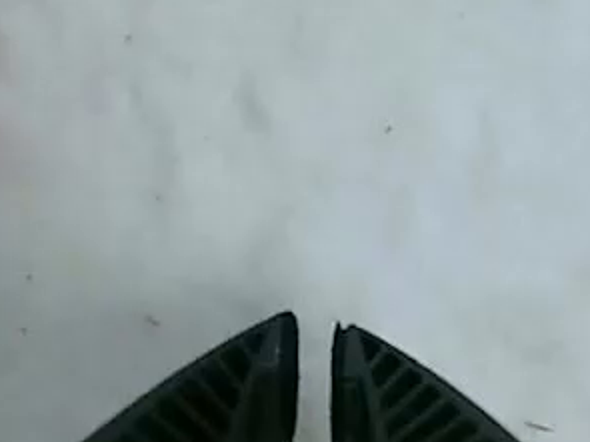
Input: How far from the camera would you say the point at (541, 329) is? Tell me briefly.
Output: Around 17.6 centimetres.
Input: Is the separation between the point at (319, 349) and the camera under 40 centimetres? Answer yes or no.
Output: Yes
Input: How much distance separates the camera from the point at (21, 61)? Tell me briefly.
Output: It's about 18.9 centimetres away.
